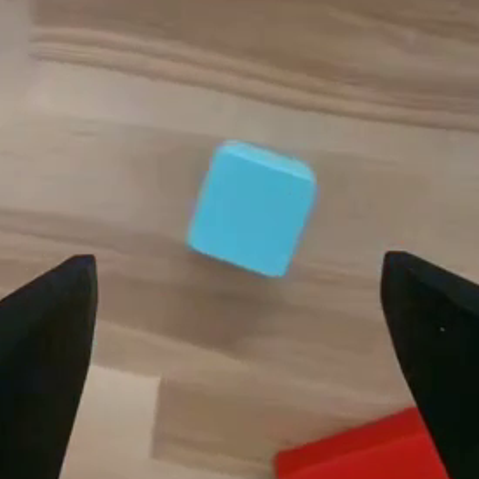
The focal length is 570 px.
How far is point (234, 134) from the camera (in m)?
0.183
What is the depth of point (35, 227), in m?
0.199
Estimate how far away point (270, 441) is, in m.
0.200
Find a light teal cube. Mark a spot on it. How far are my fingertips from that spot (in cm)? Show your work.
Where the fingertips would meet: at (247, 275), depth ≈ 10.9 cm
Light teal cube: at (260, 183), depth ≈ 15.3 cm
Forward = object depth - fingertip depth = 15.3 - 10.9 = 4.4 cm
Right of the fingertips ≈ 0.8 cm
Down from the fingertips ≈ -1.7 cm
Straight-line distance = sqrt(forward^2 + right^2 + down^2) = sqrt(4.4^2 + 0.8^2 + (-1.7)^2) = 4.8 cm
